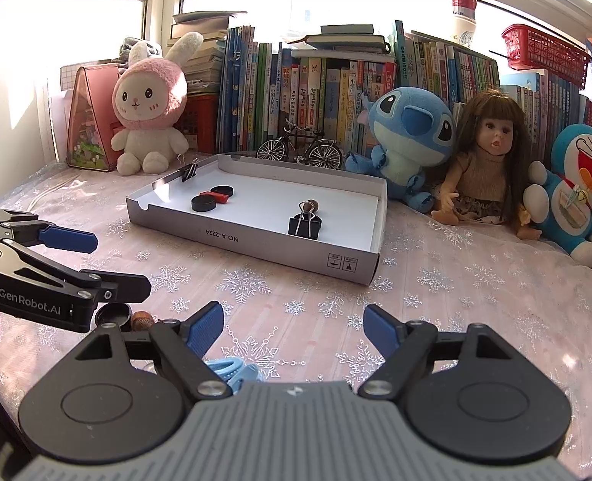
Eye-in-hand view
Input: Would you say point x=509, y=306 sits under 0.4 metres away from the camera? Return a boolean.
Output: True
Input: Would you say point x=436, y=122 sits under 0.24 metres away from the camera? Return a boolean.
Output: False
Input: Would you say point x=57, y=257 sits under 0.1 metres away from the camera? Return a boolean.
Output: False
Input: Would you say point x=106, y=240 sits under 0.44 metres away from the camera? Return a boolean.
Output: True
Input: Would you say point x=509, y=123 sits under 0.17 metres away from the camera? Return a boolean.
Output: False
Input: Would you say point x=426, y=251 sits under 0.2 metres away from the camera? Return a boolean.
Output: False
